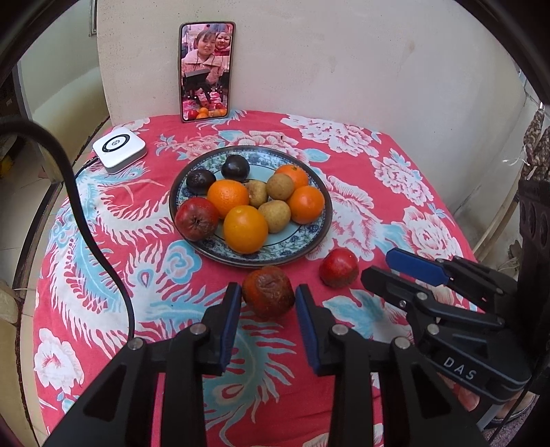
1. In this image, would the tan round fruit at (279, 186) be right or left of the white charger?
right
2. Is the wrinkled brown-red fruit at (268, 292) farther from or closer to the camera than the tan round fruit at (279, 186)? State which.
closer
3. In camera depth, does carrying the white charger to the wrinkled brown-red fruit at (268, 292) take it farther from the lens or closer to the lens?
closer
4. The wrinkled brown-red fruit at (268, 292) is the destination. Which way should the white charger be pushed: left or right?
right
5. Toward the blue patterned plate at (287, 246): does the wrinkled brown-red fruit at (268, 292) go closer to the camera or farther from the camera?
farther
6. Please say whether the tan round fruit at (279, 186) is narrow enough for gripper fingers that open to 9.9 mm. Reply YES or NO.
NO
